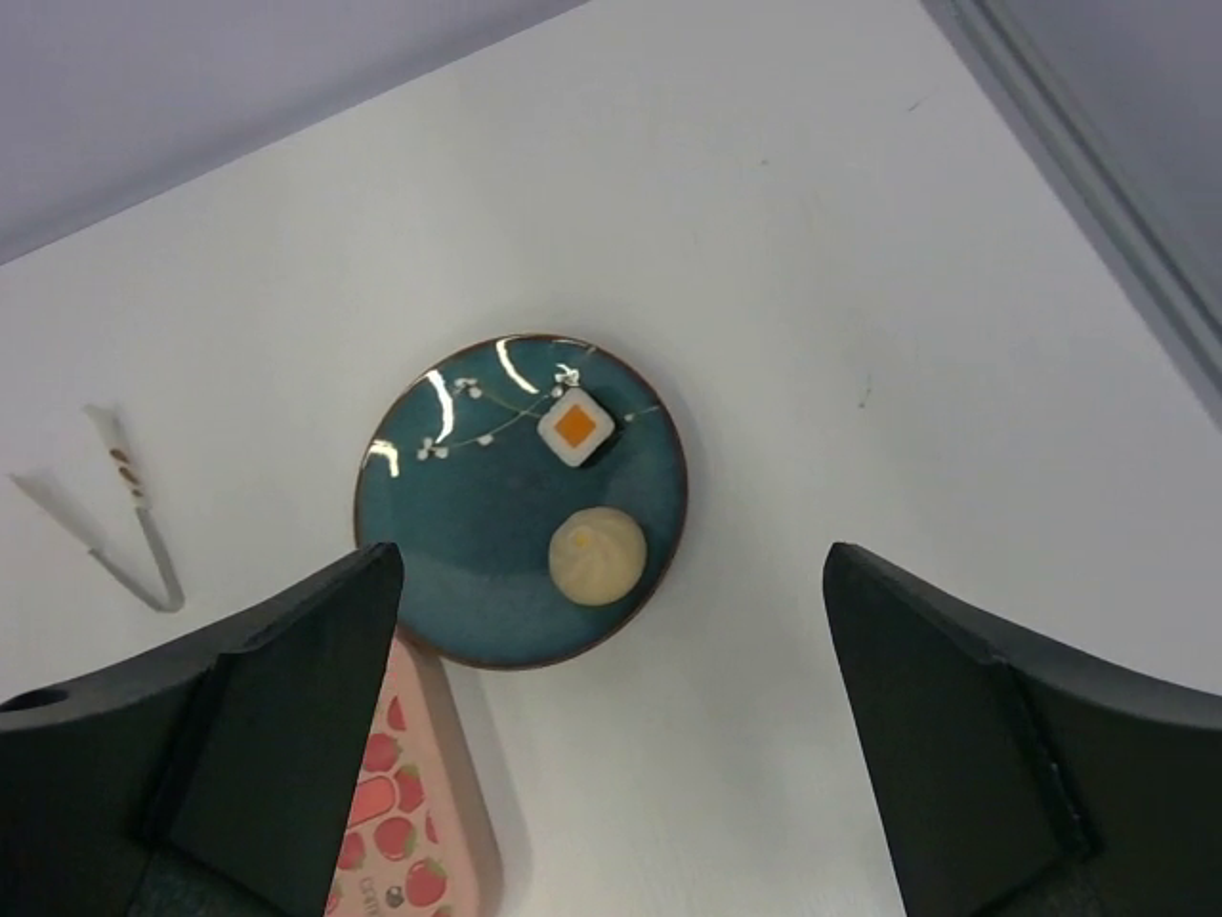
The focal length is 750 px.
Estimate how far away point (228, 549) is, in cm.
52.0
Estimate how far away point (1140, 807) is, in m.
0.061
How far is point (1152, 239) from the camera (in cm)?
48.0
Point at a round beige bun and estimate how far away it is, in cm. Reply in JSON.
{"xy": [592, 556], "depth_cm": 42.2}
